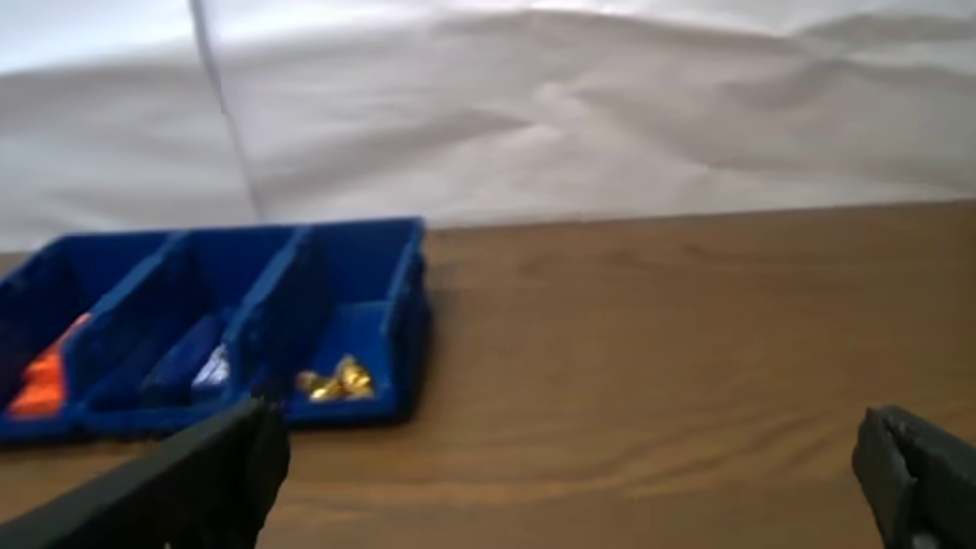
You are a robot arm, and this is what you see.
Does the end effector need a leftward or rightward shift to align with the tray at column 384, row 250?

left

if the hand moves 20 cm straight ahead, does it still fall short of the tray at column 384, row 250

Yes

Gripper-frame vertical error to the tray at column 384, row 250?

Down: 19.6 cm

